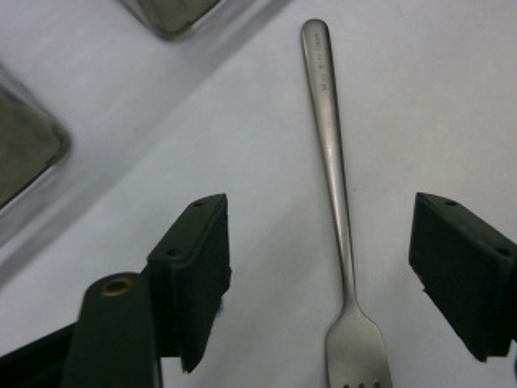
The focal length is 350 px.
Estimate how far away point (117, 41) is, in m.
0.161
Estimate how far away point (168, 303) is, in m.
0.066
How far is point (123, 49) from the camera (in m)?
0.160
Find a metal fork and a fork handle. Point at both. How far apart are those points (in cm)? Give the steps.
Metal fork: at (357, 367), depth: about 13.3 cm
Fork handle: at (314, 28), depth: about 16.3 cm
Gap in the image plane: about 14.4 cm
Depth gap = 16.3 - 13.3 = 3.0 cm
Straight-line distance = sqrt(gap in the image plane^2 + depth gap^2) = sqrt(14.4^2 + 3.0^2) = 14.7 cm
